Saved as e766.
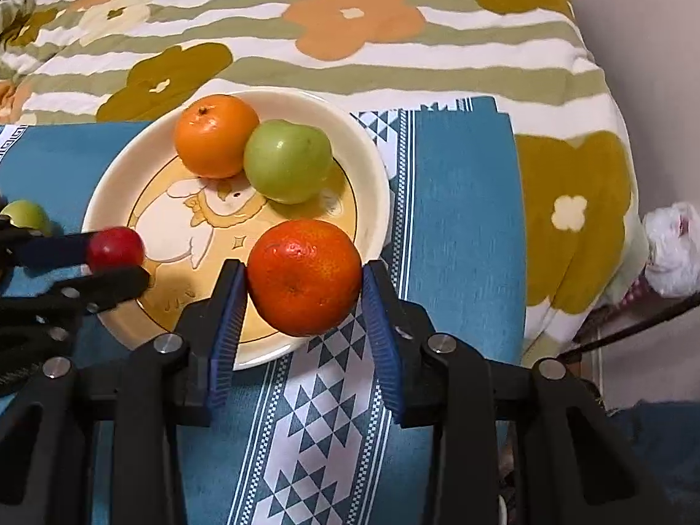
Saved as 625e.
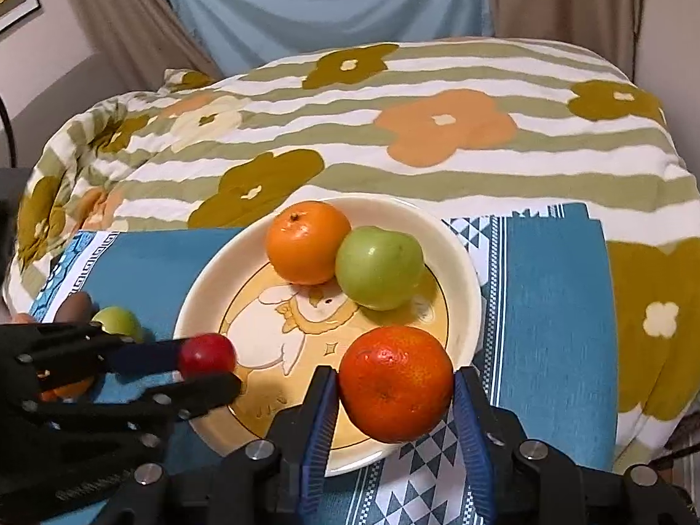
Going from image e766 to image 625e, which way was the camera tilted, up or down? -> up
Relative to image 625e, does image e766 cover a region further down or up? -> down
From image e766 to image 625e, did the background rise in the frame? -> no
